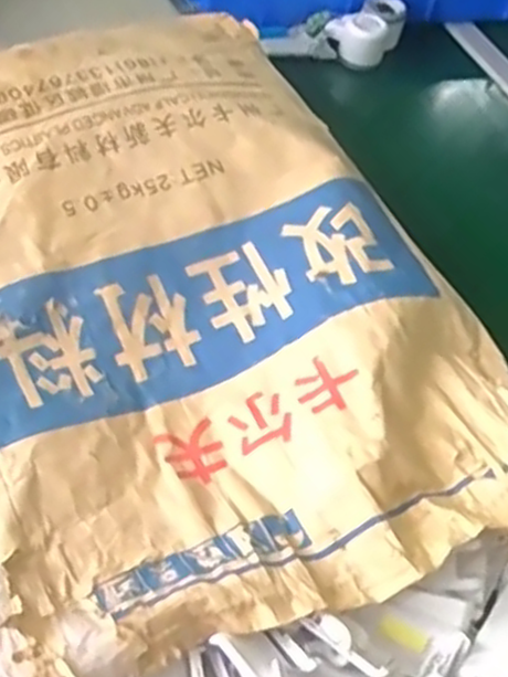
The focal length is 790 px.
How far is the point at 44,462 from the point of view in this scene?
594 mm

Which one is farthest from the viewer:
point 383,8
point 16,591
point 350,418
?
point 383,8

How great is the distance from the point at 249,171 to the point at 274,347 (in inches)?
7.84

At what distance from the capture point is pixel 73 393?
64.7 cm

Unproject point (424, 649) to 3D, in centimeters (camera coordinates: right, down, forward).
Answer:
(12.0, 22.1, 56.0)

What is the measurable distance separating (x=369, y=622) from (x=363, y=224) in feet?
1.151

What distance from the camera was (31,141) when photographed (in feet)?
2.549

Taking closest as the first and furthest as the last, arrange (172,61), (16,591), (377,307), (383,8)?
(16,591) < (377,307) < (172,61) < (383,8)

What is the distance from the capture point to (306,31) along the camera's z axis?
1.203 metres

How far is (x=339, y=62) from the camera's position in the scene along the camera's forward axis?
45.71 inches

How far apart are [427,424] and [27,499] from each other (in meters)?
0.319

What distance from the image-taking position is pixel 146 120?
798 millimetres

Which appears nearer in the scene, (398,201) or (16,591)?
(16,591)

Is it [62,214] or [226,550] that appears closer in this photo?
[226,550]

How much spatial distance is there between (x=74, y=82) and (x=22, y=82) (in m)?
0.054

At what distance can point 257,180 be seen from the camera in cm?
78.3

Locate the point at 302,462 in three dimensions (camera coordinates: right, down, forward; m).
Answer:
(0.036, 0.096, 0.612)

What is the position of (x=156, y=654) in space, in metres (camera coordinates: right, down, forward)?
(-0.063, 0.204, 0.495)

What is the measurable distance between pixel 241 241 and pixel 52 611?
1.267 feet

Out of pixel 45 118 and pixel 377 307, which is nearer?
pixel 377 307

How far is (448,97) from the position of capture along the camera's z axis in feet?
4.028

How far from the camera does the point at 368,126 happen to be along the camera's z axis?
4.074 feet

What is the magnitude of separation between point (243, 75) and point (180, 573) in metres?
0.568
